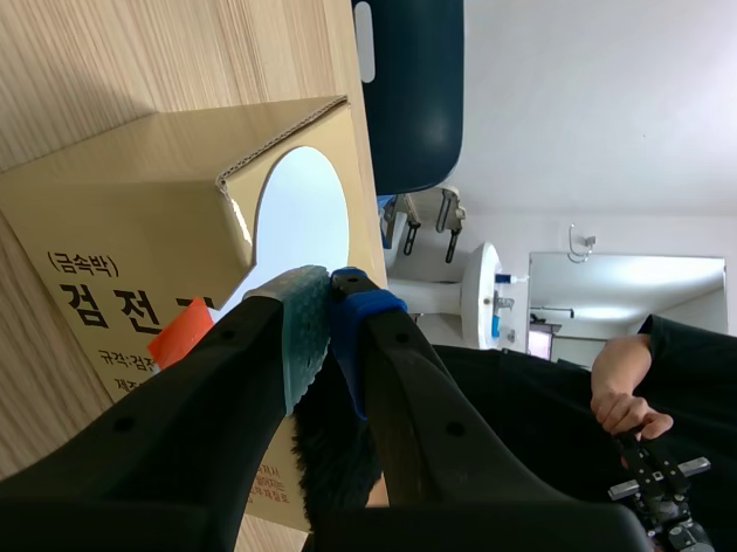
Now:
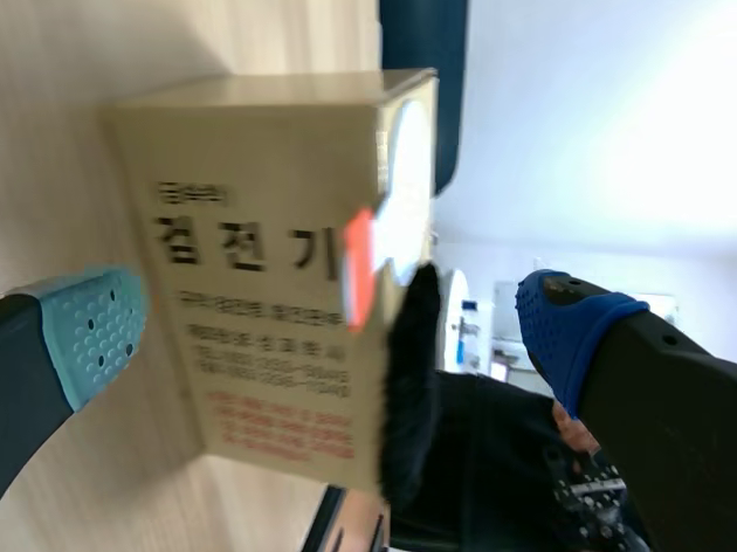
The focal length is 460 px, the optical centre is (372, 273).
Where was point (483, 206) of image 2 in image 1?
[511, 176]
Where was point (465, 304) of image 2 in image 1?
[498, 278]
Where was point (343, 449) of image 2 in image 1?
[277, 494]
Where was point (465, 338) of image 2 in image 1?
[499, 312]
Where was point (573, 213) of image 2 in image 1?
[607, 177]
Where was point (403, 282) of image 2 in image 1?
hidden
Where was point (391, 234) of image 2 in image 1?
hidden
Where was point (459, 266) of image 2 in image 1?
[488, 238]
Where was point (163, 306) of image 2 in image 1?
[90, 363]
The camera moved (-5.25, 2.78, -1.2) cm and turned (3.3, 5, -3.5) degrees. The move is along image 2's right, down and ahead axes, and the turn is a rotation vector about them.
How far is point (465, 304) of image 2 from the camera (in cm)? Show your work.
In image 1: (498, 278)
Lens distortion: small
Corrected for the turn = (498, 278) rotated by (-3.3, -5, 3.5) degrees = (455, 311)
Parallax in x = 455 - 465 = -10 px
Pixels from centre = 455 - 372 = 83 px
Depth = (focal length · move right - pixels from centre · move ahead) / parallax = (460 · (-5.25) - 83 · (-1.2)) / (-10) = (-2415 - (-99.6)) / (-10) = -2315.4 / (-10) = 231.5 cm
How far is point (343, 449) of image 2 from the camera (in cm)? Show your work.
In image 1: (277, 494)
Lens distortion: small
Corrected for the turn = (277, 494) rotated by (-3.3, -5, 3.5) degrees = (216, 526)
Parallax in x = 216 - 343 = -127 px
Pixels from centre = 216 - 372 = -156 px
Depth = (focal length · move right - pixels from centre · move ahead) / parallax = (460 · (-5.25) - (-156) · (-1.2)) / (-127) = (-2415 - 187.2) / (-127) = -2602.2 / (-127) = 20.5 cm
